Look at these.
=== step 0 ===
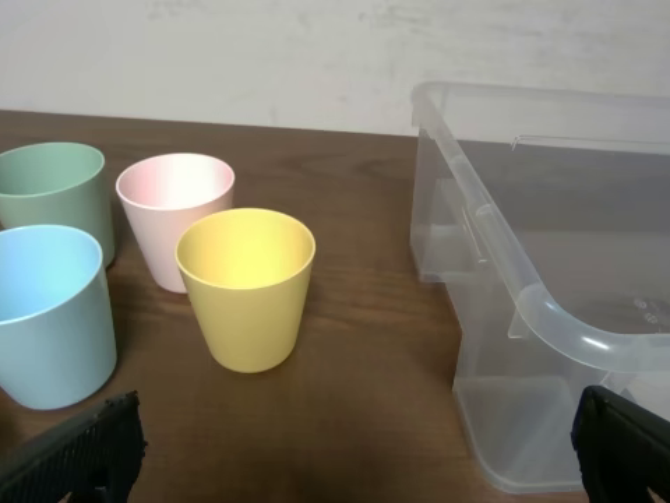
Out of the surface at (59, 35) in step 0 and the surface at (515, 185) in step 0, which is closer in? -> The surface at (515, 185) in step 0
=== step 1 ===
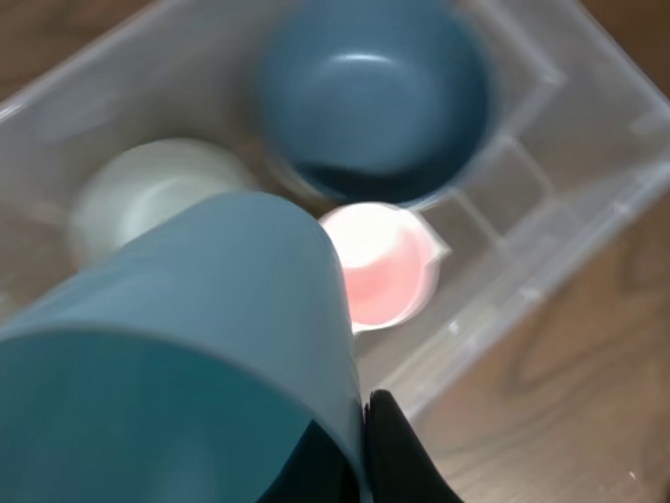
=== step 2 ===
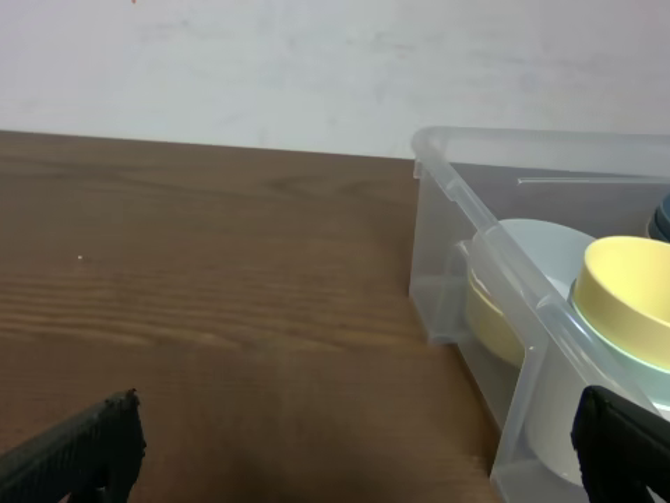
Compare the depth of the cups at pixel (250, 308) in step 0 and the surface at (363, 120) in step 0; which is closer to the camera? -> The cups at pixel (250, 308) in step 0
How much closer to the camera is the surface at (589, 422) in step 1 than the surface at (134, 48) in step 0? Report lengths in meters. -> 0.167 m
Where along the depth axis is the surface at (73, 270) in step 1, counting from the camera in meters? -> 0.374 m
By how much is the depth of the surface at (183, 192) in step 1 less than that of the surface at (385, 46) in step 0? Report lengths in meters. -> 0.167 m
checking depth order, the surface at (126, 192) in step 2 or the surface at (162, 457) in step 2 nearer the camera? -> The surface at (162, 457) in step 2
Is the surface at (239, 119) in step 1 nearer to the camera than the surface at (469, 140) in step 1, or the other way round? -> The surface at (469, 140) in step 1
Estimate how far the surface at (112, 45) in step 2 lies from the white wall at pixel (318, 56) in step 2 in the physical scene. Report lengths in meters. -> 0.240 m
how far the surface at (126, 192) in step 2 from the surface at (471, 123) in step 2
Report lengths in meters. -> 0.422 m
